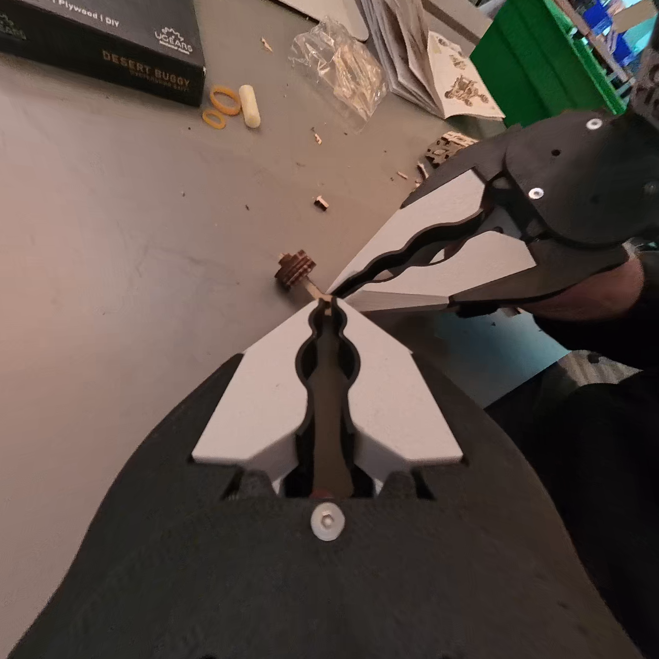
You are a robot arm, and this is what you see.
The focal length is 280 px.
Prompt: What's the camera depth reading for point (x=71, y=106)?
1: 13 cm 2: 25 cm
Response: 1: 13 cm

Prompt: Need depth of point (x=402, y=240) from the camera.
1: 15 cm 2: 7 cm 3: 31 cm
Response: 1: 15 cm

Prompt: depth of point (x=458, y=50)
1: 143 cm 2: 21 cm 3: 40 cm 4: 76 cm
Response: 3: 40 cm

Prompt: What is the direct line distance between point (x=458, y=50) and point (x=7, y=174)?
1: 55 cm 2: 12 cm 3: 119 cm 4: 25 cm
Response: 1: 55 cm

